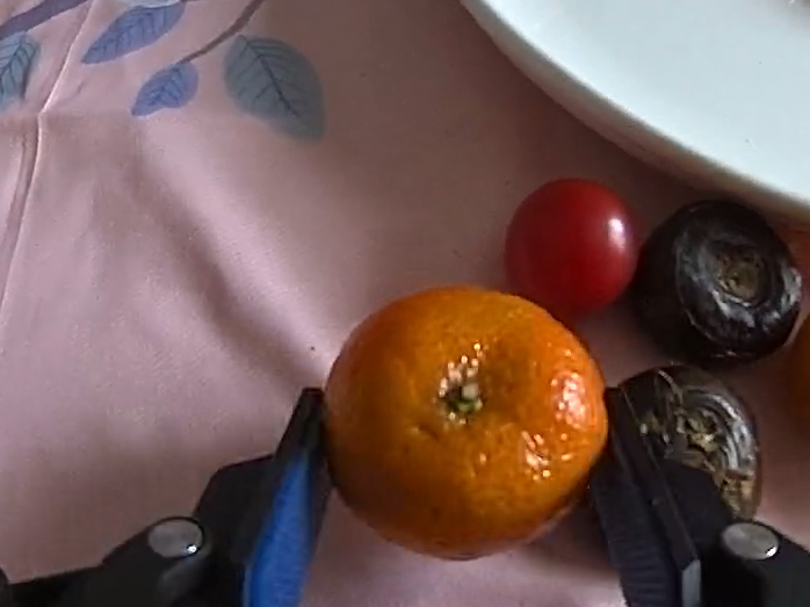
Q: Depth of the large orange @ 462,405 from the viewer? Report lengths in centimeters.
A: 9.9 centimeters
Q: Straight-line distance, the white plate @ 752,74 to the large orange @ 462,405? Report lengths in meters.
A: 0.171 meters
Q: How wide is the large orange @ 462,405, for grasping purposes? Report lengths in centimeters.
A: 4.3 centimeters
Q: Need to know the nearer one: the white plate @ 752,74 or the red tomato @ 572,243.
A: the red tomato
